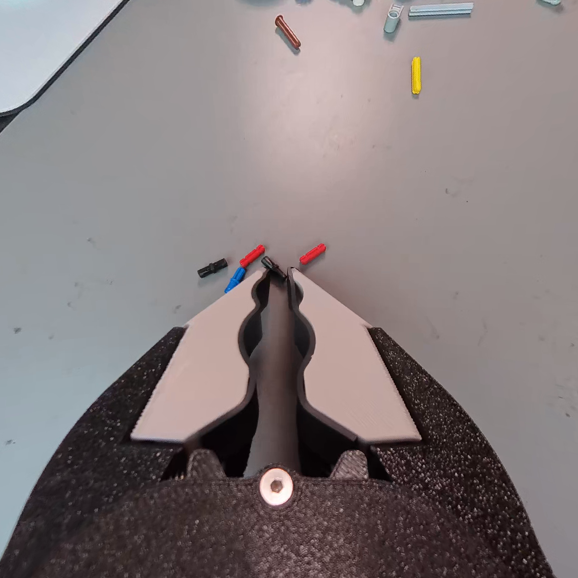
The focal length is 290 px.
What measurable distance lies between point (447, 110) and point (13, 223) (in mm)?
263

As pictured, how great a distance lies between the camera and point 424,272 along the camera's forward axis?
156 millimetres

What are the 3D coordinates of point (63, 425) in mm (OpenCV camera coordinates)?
(-113, 68, 137)

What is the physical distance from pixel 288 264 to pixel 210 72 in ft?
0.45

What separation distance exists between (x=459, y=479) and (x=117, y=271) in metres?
0.17

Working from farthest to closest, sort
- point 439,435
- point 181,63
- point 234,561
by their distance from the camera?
point 181,63
point 439,435
point 234,561

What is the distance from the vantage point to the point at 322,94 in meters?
0.18

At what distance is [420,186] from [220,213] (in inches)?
4.54

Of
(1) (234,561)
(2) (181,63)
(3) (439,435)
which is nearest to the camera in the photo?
(1) (234,561)

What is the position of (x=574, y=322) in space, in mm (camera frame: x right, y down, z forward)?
(144, 17, 149)

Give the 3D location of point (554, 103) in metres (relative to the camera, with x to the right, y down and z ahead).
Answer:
(0.157, -0.110, 0.180)

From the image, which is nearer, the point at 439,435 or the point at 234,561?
the point at 234,561

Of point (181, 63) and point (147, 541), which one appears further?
point (181, 63)

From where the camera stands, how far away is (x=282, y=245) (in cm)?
16.0

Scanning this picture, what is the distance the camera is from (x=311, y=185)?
169 mm

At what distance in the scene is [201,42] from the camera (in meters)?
0.19

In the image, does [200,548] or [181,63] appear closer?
[200,548]

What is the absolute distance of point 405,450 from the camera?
61mm

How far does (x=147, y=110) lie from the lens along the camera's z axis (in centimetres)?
18.1

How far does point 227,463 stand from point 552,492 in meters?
0.15

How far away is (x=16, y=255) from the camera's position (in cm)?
15.8

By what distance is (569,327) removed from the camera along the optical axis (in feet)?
0.49

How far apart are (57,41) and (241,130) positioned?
137 millimetres
